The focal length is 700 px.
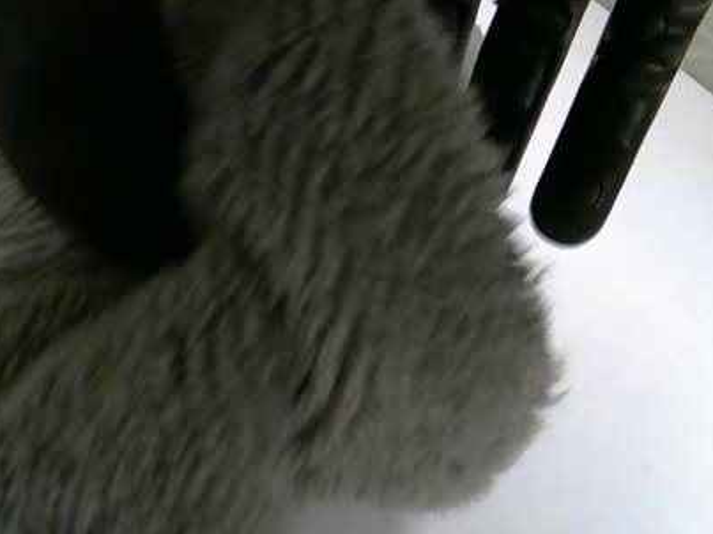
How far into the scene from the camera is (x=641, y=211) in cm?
36.5

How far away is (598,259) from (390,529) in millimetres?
179

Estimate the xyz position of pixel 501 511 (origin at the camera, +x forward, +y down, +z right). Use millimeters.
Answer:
(194, 67, 40)

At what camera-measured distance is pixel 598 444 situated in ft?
0.751

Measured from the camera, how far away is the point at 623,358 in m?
0.267

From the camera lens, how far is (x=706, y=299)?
1.081 ft

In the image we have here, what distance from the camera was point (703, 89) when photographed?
0.592m

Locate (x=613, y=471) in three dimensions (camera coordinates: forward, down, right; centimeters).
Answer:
(22.5, 6.5, 8.2)

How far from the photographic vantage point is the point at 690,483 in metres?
0.239

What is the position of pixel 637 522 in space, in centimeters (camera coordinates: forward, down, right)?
(21.6, 7.8, 8.6)

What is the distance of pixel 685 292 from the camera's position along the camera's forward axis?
1.060ft

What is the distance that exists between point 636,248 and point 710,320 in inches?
1.80

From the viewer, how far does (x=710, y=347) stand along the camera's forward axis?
30.3 cm

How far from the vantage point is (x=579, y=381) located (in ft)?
0.801
